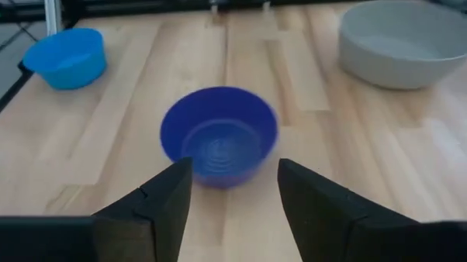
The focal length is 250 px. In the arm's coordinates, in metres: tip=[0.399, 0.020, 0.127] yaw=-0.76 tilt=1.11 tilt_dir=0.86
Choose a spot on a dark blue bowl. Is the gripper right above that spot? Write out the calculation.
Dark blue bowl: pixel (219, 134)
Spot straight below the gripper: (243, 261)
Offset right in the image ≈ -0.020 m
Offset up in the image ≈ 0.138 m
Image right, in the arm's axes = (cos(yaw), sin(yaw)) = (cos(-0.76), sin(-0.76)) = (0.725, -0.689)
Image up, in the arm's axes = (-sin(yaw), cos(yaw)) = (0.689, 0.725)
Move = offset right * image right + offset up * image up = -0.020 * (0.725, -0.689) + 0.138 * (0.689, 0.725) = (0.081, 0.114) m
New position = tip + move = (0.399, 0.020) + (0.081, 0.114) = (0.480, 0.134) m
Distance to move = sqrt(0.081^2 + 0.114^2) = 0.140 m
Lined up (within 0.02 m)? 0.140 >= 0.02, so no
